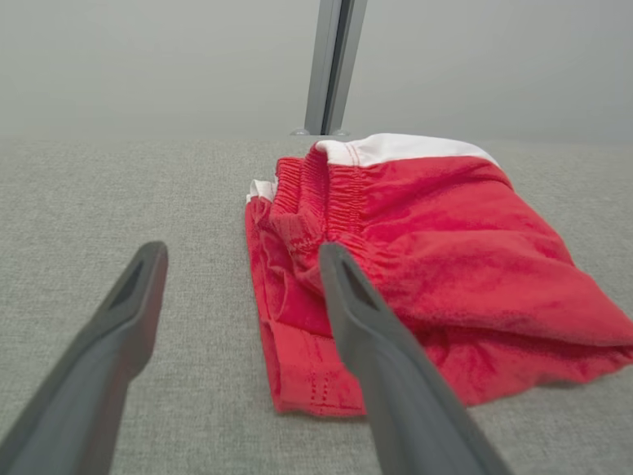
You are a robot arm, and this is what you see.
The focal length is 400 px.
The range from the camera to the garment at pixel (453, 264) is 176 millimetres.
Between the surface at (316, 204) and the surface at (570, 213), the one more in the foreground is the surface at (316, 204).
Between the surface at (602, 197) and the surface at (260, 80), the object deeper in the scene is the surface at (260, 80).
Taking depth into account, the garment at pixel (453, 264) and the surface at (316, 204) are 72 millimetres apart.
Comparing the surface at (370, 387) with the surface at (499, 172), the nearer to the camera is the surface at (370, 387).
